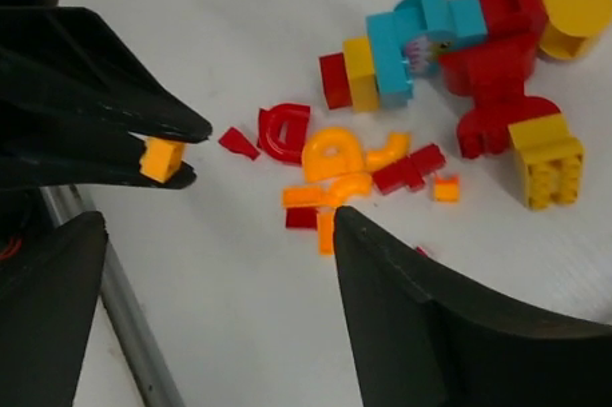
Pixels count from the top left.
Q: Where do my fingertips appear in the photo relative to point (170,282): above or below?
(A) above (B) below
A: (A)
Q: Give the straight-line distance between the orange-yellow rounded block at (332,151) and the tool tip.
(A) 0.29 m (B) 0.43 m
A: (A)
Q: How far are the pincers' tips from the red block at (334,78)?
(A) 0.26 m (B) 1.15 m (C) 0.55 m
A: (A)
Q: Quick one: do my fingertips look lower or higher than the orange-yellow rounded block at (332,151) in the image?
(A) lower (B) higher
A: (A)
